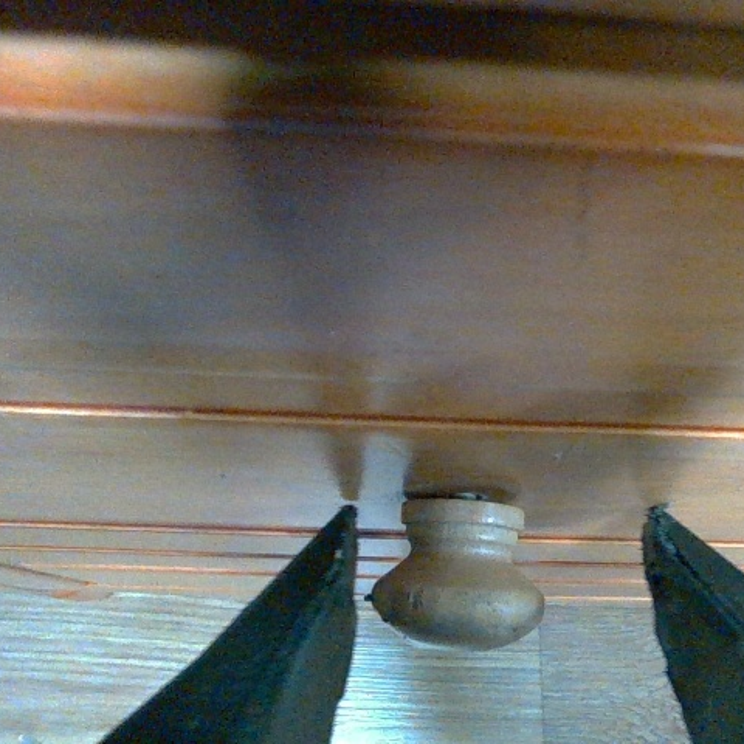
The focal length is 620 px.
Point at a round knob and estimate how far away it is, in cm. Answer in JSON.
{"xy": [458, 592], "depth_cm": 8.7}
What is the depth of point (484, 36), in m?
0.033
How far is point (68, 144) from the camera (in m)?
0.037
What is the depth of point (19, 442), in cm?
7.6
